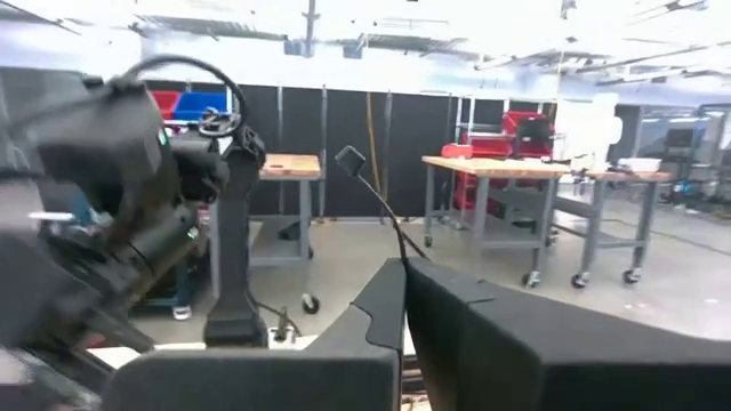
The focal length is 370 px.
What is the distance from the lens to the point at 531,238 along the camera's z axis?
3255 mm

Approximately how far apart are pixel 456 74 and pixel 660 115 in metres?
3.013

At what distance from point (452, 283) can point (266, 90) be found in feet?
15.805

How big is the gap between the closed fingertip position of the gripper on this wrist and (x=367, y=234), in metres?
4.297

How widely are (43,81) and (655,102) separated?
25.791 ft

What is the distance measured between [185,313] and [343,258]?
156.2 centimetres

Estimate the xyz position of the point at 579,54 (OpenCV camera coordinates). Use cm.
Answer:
(301.5, -217.2, 517.6)

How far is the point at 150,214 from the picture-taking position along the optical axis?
25.2cm

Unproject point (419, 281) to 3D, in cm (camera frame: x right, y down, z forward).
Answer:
(1.2, 1.7, 8.5)

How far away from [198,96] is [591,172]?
3.936 m

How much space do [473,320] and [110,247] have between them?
0.831 feet

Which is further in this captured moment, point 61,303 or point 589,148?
point 589,148

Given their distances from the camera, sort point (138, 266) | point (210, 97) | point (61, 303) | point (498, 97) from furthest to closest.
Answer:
point (498, 97), point (210, 97), point (138, 266), point (61, 303)

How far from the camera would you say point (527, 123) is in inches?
165.55

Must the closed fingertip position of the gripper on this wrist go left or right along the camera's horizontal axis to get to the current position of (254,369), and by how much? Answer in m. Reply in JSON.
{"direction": "left", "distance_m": 0.021}

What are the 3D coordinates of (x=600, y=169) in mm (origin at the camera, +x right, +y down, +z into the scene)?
(1929, -315, 3024)

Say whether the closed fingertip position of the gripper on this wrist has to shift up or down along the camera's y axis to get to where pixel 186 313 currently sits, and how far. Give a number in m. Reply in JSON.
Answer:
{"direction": "down", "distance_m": 0.686}

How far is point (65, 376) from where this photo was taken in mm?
215

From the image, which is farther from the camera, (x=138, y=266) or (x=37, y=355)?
(x=138, y=266)

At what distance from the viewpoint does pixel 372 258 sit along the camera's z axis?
368.4cm

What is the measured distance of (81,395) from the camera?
0.214 m

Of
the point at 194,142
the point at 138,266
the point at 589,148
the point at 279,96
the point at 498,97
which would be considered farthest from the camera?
the point at 498,97

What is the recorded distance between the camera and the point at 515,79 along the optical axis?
5268 mm

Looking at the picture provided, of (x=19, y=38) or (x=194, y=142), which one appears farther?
(x=19, y=38)

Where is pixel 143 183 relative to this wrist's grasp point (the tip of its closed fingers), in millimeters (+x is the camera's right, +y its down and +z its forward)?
(-151, -34, 121)

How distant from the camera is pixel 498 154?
425.5cm

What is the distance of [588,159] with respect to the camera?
119.16 inches
